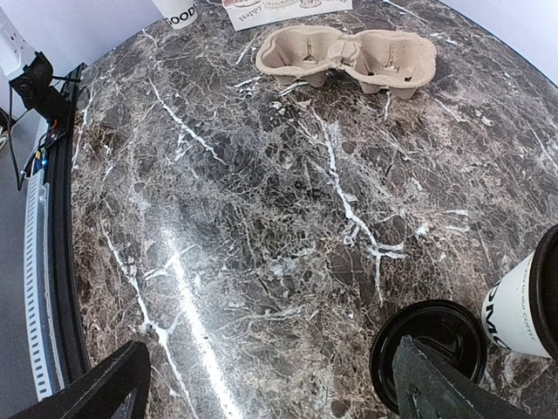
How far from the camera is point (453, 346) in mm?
184

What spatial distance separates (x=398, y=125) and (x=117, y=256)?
35.4 centimetres

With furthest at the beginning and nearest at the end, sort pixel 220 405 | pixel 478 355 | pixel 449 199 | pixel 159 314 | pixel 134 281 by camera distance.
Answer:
pixel 134 281
pixel 159 314
pixel 449 199
pixel 220 405
pixel 478 355

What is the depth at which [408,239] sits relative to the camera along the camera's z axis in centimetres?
24.6

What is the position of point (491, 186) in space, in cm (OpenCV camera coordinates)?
(22.0, -2.4, 24.2)

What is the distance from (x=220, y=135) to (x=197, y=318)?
0.21m

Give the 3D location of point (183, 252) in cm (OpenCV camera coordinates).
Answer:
(-9.0, 4.4, 29.8)

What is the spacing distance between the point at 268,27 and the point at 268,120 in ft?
0.73

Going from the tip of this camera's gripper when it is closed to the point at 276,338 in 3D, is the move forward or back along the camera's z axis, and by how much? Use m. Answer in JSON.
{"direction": "forward", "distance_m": 0.146}

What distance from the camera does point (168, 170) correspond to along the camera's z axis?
0.35 m

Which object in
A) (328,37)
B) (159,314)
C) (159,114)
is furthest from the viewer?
(159,114)

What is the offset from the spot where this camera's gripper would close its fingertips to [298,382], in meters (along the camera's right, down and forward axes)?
(0.023, 0.091, 0.125)

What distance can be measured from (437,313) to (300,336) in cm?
11.3

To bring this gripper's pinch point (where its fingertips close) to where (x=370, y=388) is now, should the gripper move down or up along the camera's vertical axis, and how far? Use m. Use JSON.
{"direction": "down", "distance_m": 0.091}

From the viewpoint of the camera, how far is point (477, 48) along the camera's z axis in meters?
0.32

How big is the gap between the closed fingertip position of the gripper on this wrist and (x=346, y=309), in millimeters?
159

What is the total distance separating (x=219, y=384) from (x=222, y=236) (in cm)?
14.3

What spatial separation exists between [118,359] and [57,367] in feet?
1.09

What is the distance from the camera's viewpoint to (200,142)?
1.177 ft

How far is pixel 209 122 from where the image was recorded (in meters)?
0.37

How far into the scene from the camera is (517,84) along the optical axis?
279 mm

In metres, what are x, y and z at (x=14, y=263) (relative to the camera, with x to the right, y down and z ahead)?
(-0.435, 0.090, 0.372)

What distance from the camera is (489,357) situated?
0.18 metres

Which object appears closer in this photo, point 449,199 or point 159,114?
point 449,199

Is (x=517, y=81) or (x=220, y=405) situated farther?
(x=517, y=81)

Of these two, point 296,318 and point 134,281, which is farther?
point 134,281

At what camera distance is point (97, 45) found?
0.61m
